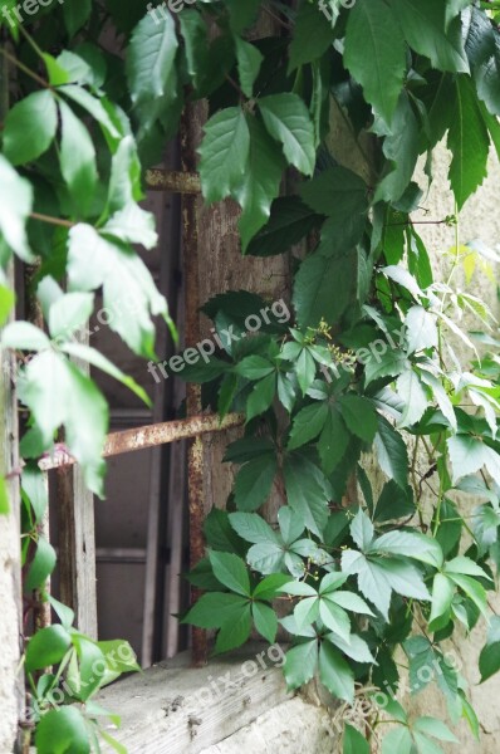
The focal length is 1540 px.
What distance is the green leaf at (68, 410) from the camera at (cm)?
117.5 centimetres

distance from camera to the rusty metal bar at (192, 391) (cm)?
184.1 centimetres

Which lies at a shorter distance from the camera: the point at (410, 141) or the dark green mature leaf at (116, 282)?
the dark green mature leaf at (116, 282)

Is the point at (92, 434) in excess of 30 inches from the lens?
yes

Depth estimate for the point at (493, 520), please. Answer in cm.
195.9 centimetres

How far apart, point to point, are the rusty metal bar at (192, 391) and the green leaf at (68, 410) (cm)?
66.9 centimetres

